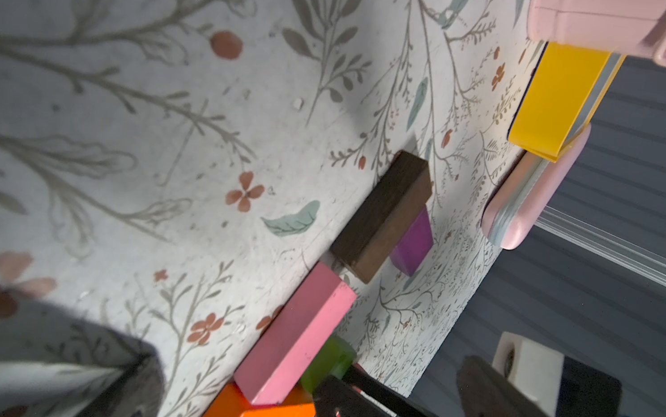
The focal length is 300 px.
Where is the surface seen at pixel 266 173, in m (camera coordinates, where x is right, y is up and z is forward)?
(-0.021, 0.010, 0.094)

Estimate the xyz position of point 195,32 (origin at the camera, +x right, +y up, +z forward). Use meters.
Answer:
(-0.029, 0.035, 0.061)

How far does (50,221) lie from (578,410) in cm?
19.7

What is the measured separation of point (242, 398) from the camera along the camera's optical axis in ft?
0.415

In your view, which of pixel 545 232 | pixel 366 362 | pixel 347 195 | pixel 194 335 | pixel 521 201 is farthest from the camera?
pixel 545 232

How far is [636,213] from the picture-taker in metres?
0.619

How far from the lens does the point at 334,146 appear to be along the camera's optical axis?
113 millimetres

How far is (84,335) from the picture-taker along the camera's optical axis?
7.3 cm

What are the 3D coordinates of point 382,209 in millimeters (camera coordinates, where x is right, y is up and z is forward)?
(22, 0, 143)

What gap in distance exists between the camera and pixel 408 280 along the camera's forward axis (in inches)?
10.61

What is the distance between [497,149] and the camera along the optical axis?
0.288 m

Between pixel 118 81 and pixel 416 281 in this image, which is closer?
pixel 118 81

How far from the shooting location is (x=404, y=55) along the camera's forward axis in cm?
11.9

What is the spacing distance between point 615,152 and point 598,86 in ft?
1.072

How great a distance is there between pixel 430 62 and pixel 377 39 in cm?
4.2

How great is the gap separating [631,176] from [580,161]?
73mm

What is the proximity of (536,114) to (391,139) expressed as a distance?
200 millimetres

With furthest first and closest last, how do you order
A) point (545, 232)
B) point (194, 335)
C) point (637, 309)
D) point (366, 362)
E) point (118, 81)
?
point (545, 232) → point (637, 309) → point (366, 362) → point (194, 335) → point (118, 81)

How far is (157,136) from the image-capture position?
65mm

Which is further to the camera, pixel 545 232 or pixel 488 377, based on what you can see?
pixel 545 232

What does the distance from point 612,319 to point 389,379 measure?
1.852 ft

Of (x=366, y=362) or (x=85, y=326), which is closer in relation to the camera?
(x=85, y=326)

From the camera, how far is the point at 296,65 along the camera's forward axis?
8.4cm
